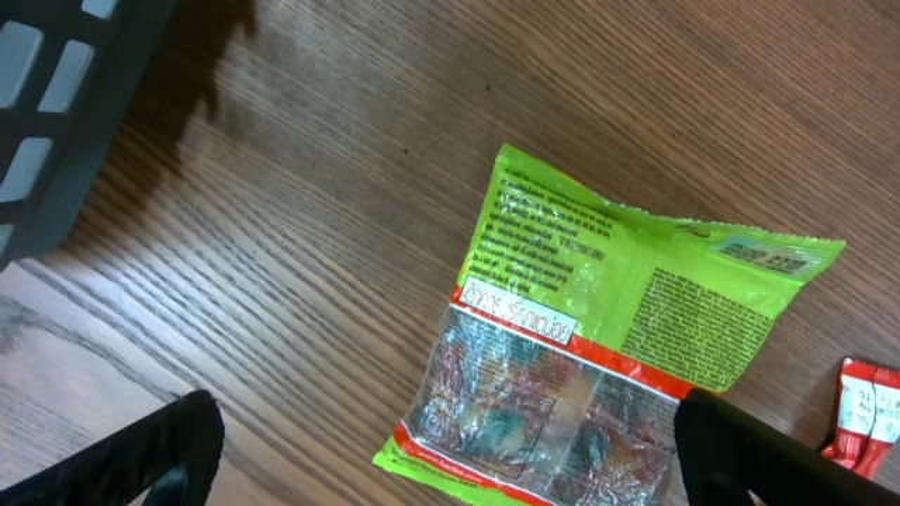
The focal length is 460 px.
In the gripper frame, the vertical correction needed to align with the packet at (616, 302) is 2.8 centimetres down.
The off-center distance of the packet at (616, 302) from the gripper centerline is 6.8 centimetres to the right.
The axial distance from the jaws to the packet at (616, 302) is 8.9 centimetres.
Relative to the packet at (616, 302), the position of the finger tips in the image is lower.
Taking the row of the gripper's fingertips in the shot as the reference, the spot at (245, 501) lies below it.
